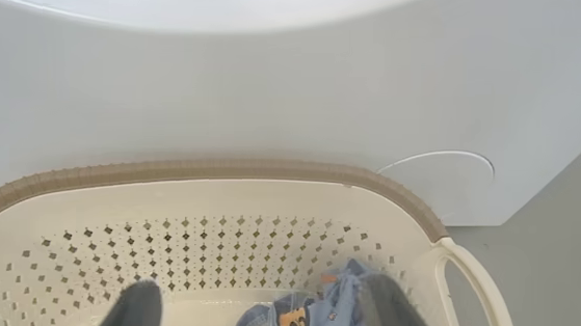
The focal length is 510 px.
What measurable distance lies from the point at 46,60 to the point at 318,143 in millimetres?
161

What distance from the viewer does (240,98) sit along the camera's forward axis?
279 mm

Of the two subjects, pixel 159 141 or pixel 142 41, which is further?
pixel 159 141

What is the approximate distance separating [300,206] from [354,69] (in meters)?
0.103

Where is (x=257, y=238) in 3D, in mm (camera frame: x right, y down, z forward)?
(-23, 53, 354)

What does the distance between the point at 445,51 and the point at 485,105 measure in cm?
6.2

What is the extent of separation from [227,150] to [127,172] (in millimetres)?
62

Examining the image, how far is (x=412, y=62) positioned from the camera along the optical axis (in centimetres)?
27.1

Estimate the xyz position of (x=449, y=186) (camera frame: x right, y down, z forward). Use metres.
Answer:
(0.120, 0.018, 0.392)

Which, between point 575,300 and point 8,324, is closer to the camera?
point 8,324

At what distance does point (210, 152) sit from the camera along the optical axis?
317 mm

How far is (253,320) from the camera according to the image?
0.332 metres

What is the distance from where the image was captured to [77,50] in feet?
0.774

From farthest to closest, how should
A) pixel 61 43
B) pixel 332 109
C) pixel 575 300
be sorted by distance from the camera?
pixel 575 300 → pixel 332 109 → pixel 61 43

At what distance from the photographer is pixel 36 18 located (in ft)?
0.718

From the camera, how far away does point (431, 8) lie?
242 millimetres

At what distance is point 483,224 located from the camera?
465 millimetres

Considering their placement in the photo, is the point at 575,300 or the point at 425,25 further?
the point at 575,300

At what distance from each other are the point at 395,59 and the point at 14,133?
0.688ft

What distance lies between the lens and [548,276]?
0.453 meters

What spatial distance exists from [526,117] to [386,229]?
0.368 feet

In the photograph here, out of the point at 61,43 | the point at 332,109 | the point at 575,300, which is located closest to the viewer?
the point at 61,43

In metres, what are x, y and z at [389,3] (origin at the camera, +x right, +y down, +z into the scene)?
(0.044, -0.072, 0.239)
